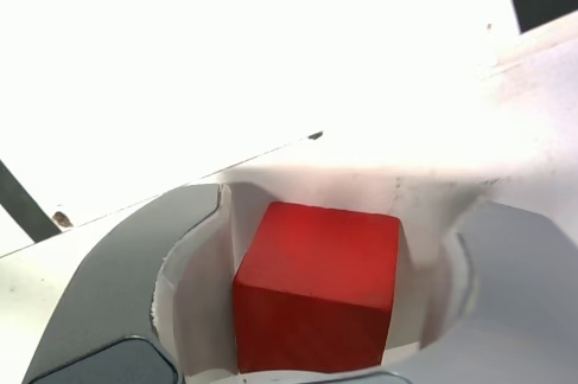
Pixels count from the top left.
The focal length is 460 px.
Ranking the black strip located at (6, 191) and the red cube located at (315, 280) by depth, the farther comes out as the black strip.
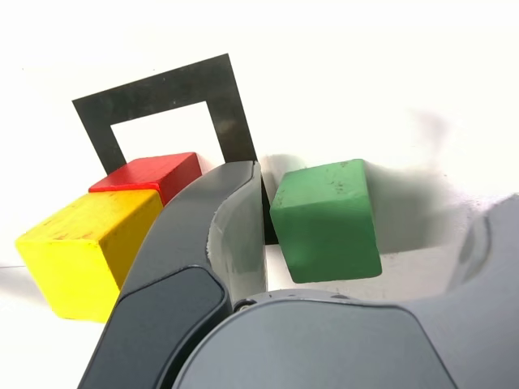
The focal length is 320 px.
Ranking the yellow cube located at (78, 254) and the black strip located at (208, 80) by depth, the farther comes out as the black strip.
